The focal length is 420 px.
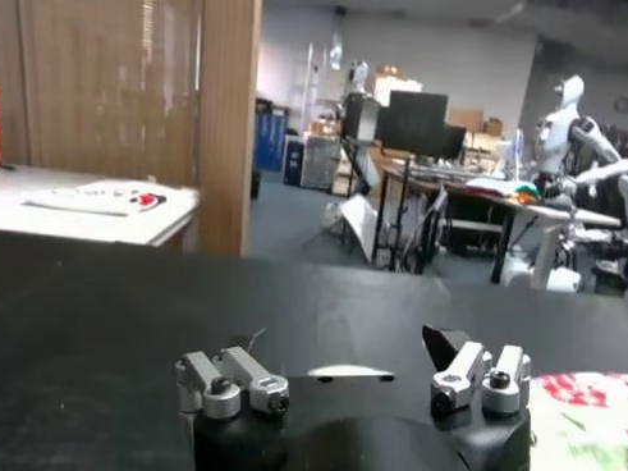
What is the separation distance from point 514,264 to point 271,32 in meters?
5.875

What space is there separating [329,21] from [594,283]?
5.762 m

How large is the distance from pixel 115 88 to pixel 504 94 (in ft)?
22.822

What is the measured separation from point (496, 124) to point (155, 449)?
7.338 meters

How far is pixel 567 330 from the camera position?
1.761ft

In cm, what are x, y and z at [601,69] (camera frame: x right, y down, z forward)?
(463.6, -266.3, 652.6)

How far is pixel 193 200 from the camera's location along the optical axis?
3.422 ft

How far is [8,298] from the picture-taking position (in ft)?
1.450

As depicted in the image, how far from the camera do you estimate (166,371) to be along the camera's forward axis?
355 millimetres

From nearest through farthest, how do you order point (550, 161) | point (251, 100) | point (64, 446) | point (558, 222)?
point (64, 446) < point (251, 100) < point (558, 222) < point (550, 161)

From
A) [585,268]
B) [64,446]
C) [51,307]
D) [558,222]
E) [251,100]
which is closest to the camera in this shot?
[64,446]

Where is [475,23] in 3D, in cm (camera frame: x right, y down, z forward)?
(260.8, -341.5, 665.2)

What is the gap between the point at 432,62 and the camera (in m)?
6.853

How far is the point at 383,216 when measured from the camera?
3475 millimetres

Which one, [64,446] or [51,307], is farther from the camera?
[51,307]

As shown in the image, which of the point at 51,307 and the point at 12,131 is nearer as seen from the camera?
the point at 51,307

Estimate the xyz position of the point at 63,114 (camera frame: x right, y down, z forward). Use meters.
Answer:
(-0.760, -0.367, 1.298)

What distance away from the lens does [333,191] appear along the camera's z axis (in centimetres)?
635.5

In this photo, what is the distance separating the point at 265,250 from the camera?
3.321 m

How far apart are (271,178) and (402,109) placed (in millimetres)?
4879

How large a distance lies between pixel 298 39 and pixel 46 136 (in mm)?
6437

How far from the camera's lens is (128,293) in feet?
1.606

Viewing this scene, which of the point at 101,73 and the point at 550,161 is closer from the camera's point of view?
the point at 101,73
